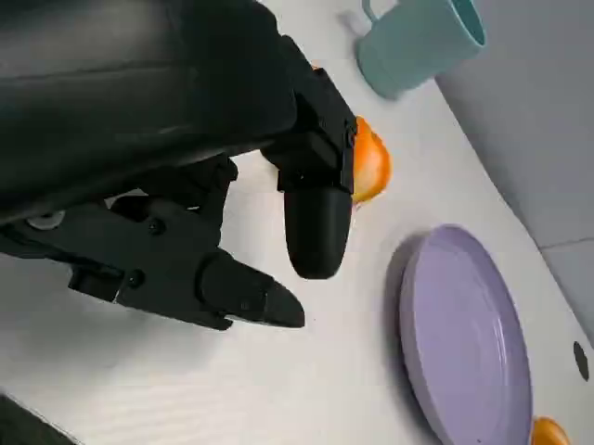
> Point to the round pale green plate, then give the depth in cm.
Not found.
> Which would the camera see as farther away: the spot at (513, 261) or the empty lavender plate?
The spot at (513, 261).
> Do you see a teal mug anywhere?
Yes.
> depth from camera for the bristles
Bristles not found.
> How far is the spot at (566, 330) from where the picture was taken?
56.3 centimetres.
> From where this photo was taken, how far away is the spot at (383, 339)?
25.7 centimetres.
